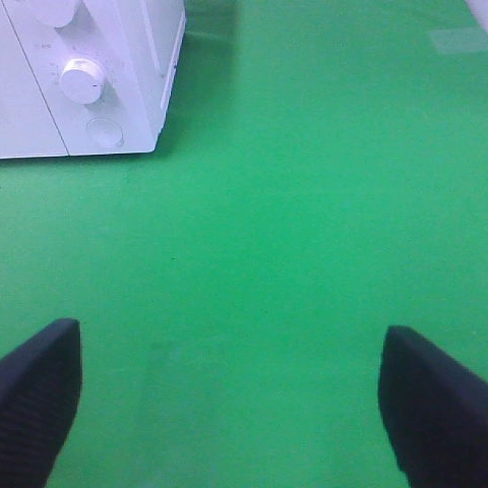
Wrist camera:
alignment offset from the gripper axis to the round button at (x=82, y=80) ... left 124 millimeters / up 32 millimeters
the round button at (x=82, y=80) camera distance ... 441 millimeters
